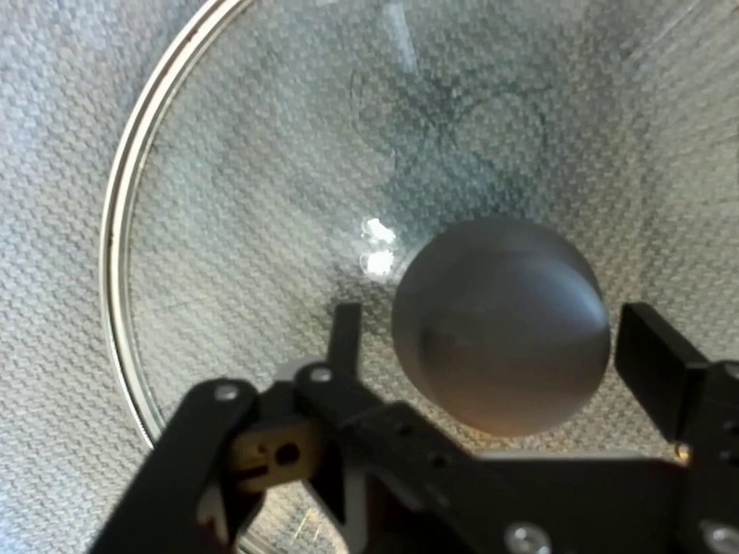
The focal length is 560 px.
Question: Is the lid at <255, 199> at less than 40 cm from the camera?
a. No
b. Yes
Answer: b

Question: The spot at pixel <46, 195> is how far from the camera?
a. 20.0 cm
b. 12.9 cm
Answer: a

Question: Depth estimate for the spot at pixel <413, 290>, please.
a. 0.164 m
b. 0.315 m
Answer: a

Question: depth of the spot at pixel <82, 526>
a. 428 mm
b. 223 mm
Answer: b

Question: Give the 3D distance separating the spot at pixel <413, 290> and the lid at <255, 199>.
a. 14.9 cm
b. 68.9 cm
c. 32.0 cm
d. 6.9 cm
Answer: d

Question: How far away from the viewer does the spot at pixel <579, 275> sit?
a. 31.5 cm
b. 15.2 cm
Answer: b

